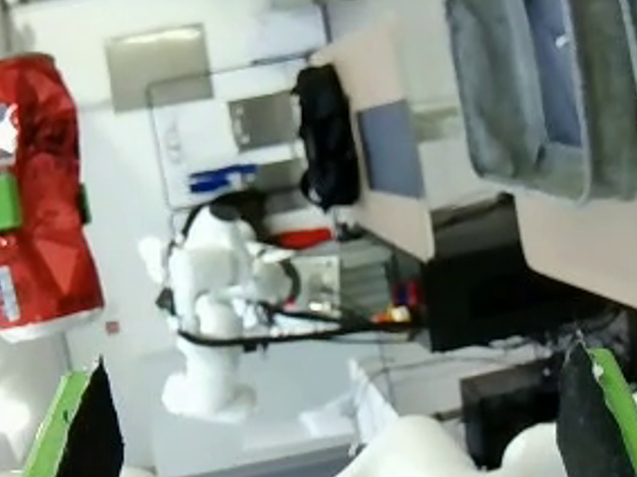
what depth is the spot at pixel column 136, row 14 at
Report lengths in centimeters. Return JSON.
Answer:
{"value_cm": 548}
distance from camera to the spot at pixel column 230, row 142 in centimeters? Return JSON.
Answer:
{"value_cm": 549}
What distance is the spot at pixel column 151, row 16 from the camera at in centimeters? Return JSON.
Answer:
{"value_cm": 549}
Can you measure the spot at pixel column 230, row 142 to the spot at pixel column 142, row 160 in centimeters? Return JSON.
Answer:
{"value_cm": 60}
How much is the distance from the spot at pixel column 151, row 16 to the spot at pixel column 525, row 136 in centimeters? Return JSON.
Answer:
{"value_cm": 500}
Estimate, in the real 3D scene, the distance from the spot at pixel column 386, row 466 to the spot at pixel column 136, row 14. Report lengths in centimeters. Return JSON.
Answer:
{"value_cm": 515}
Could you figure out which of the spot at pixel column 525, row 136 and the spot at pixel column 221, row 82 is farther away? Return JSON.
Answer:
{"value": "spot at pixel column 221, row 82"}
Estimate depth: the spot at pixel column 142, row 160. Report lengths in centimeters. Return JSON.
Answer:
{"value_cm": 544}
